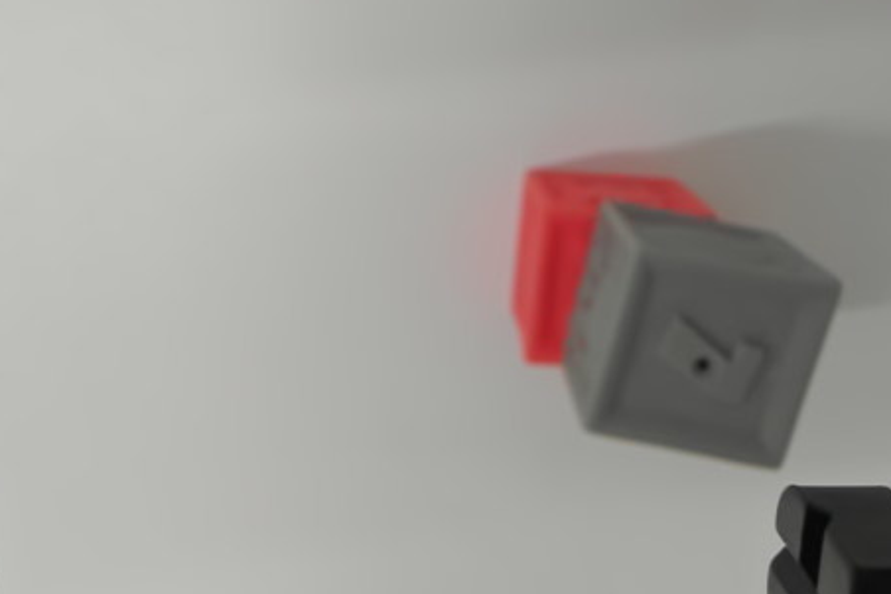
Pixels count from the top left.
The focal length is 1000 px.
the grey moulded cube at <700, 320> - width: 0.069 m
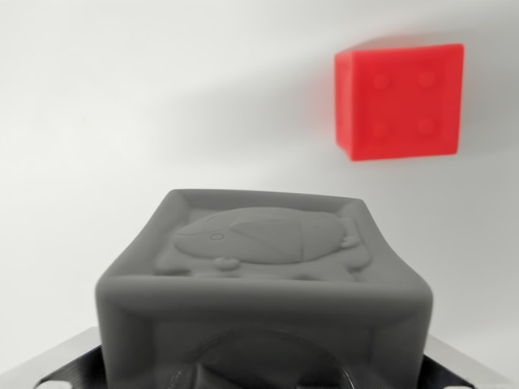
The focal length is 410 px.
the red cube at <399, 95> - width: 0.065 m
